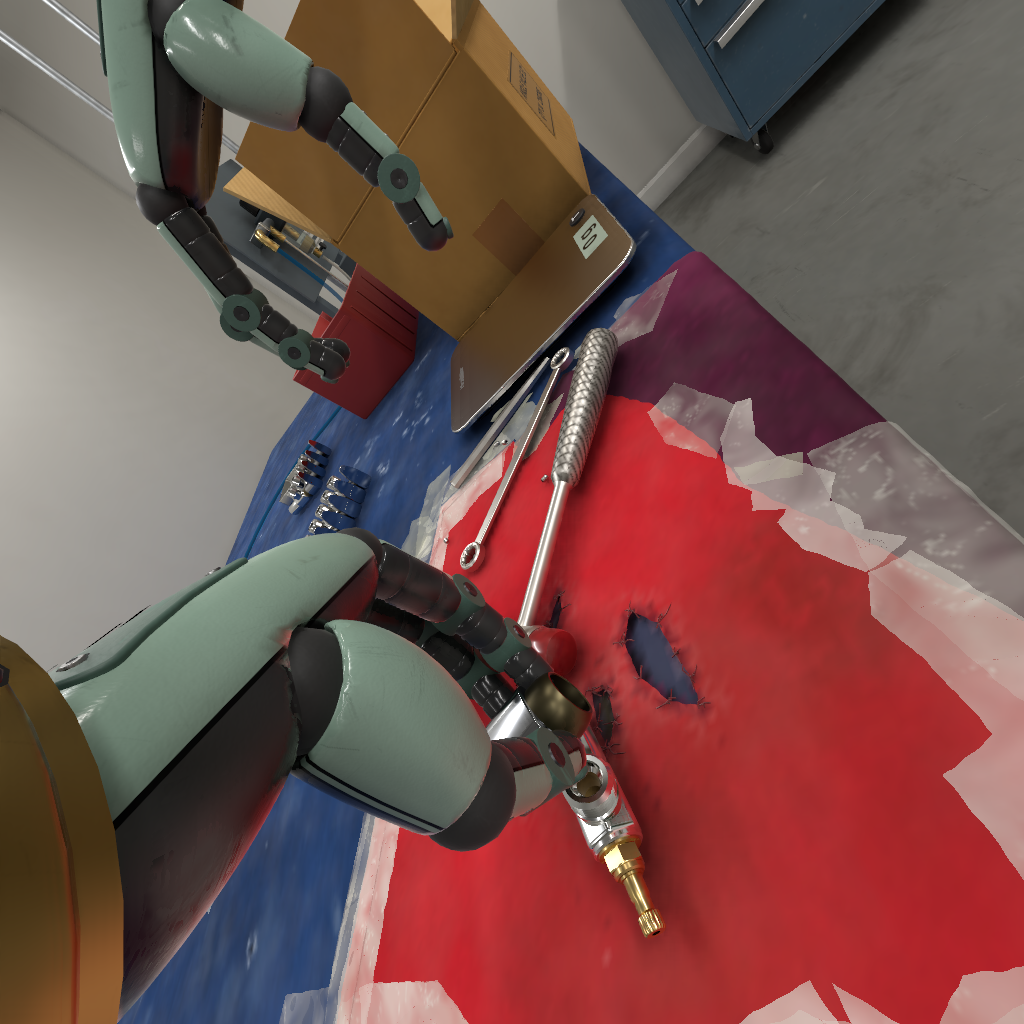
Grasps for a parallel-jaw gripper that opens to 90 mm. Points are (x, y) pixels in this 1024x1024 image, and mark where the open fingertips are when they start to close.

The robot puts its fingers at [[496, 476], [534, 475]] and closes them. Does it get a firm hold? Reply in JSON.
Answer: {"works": true}

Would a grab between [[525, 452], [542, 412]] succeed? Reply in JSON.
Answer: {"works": false, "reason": "too_narrow"}

